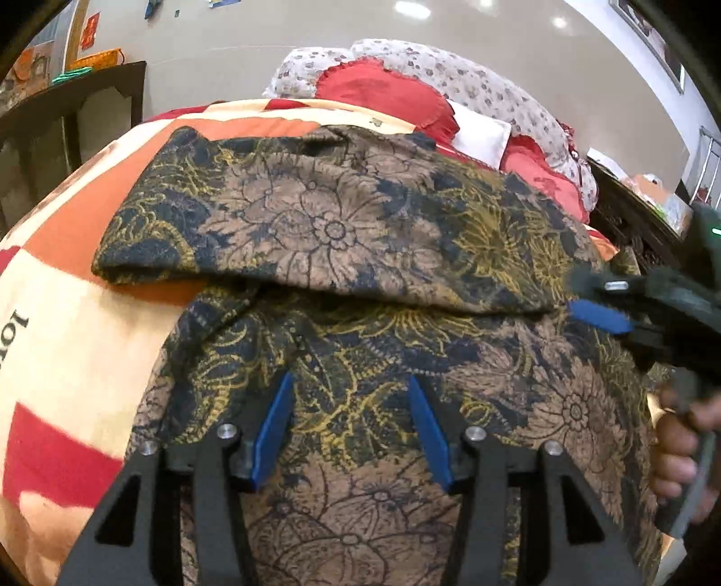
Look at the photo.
I need to know which is nearer the camera, the spot at 210,440 or the dark floral garment at 334,226.
spot at 210,440
I want to know how far the dark floral garment at 334,226 is from the spot at 294,261. I need it in millimeters.
44
How far is the spot at 210,440 from the spot at 380,386, in millimeters?
78
Give an estimate of the distance between the spot at 171,510 and the spot at 544,369. I need it in millimeters.
211
Could you estimate how far the spot at 289,84 is from the camera, in millimeters?
672
Camera distance of the spot at 171,510, in millimeters?
51
